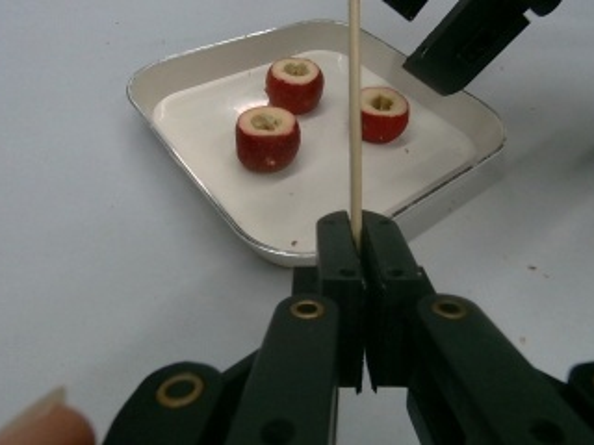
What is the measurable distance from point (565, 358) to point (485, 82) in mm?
187

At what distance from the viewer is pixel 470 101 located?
21.1 cm

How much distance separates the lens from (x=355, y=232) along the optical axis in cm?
9.3

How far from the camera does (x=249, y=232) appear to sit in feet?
0.543

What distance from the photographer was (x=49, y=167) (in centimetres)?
18.6

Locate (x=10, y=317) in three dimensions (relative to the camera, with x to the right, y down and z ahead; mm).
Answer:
(-97, 33, 139)

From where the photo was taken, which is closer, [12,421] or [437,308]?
[437,308]

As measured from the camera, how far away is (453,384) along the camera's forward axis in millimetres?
55

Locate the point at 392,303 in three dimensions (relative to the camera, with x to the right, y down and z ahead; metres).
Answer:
(0.017, 0.015, 0.073)

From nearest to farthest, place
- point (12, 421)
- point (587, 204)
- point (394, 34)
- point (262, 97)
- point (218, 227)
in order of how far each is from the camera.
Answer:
point (12, 421) < point (218, 227) < point (587, 204) < point (262, 97) < point (394, 34)

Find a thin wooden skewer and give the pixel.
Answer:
(355,119)

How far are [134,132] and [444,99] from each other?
0.166 m

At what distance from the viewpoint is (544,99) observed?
250 mm

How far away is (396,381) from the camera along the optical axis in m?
0.075

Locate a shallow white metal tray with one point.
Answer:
(238, 195)

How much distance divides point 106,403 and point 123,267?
0.049 meters

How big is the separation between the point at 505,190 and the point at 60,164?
0.212 metres

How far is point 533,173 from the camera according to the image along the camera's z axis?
0.666 feet

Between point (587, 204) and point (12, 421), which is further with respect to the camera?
point (587, 204)
